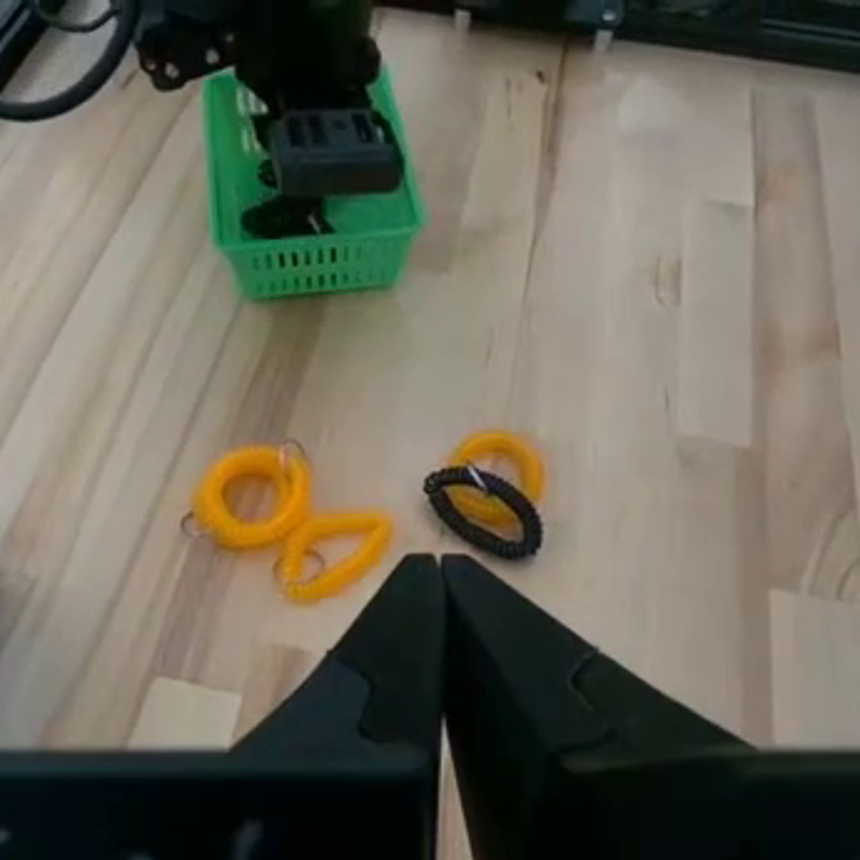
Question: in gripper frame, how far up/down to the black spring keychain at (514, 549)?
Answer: Move 4.7 in down.

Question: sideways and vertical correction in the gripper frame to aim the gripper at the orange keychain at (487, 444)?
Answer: Shift 2.0 in right and 3.3 in down.

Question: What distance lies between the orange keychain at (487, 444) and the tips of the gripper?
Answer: My estimate: 12.5 in.

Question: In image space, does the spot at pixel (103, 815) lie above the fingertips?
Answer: No.

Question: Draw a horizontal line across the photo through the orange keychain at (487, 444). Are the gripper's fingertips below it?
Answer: Yes.

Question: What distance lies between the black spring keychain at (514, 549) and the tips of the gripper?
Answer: My estimate: 11.3 in.

